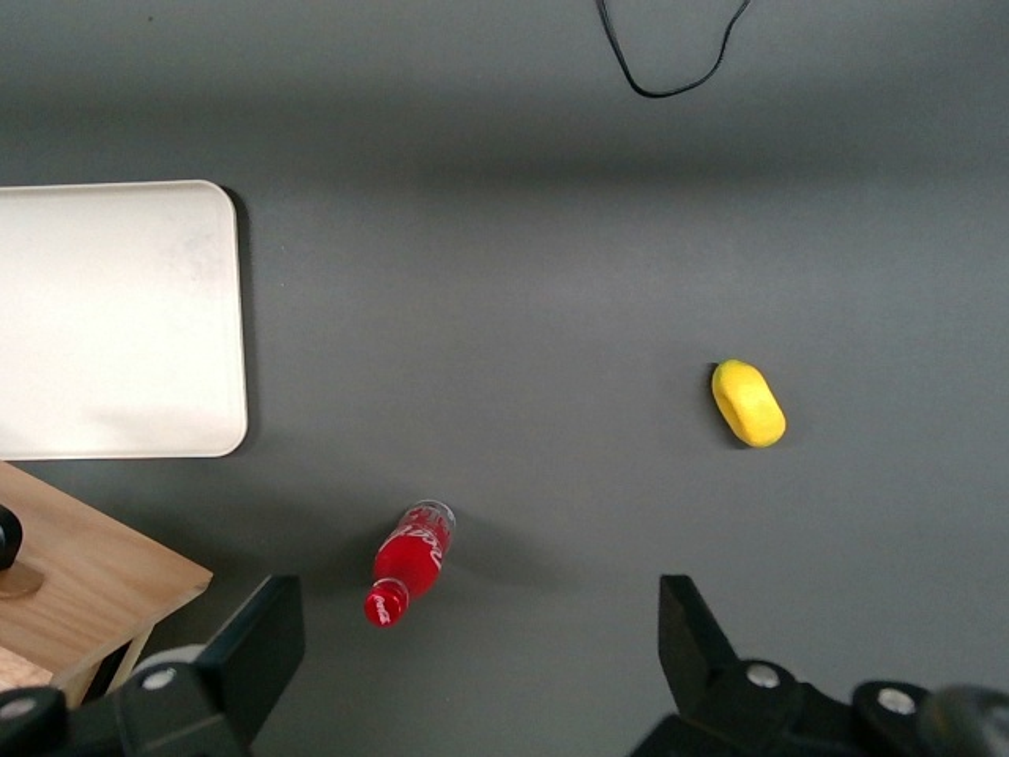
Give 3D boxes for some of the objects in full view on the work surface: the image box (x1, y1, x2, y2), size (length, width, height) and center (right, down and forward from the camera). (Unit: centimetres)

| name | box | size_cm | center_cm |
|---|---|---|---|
| red soda bottle | [364, 500, 456, 628] | [4.7, 4.1, 19.1] | [-7.2, 14.2, 51.3] |
| yellow lemon | [711, 360, 787, 448] | [8.1, 4.3, 5.4] | [22.1, 2.2, 56.1] |

